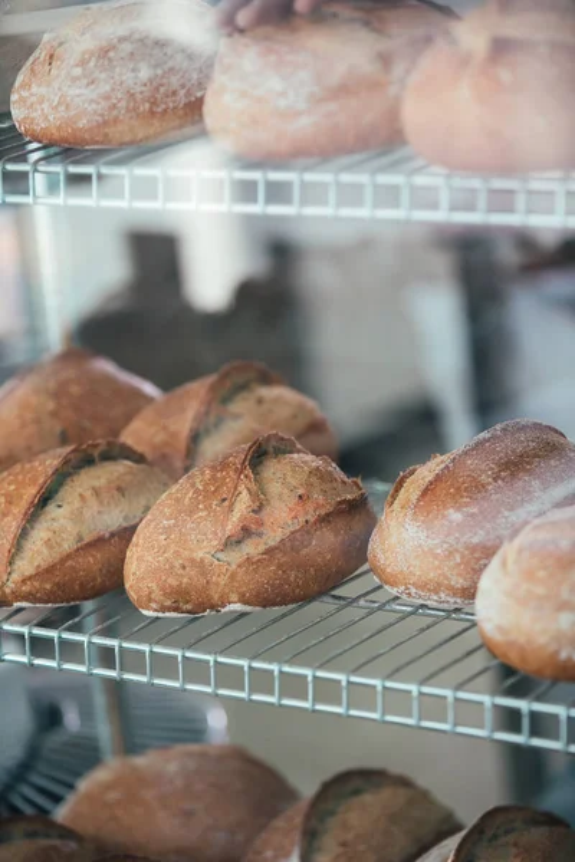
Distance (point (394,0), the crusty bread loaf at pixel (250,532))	0.44 meters
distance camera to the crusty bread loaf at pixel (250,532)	1.65 meters
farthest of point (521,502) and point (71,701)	point (71,701)
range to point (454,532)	1.57 meters
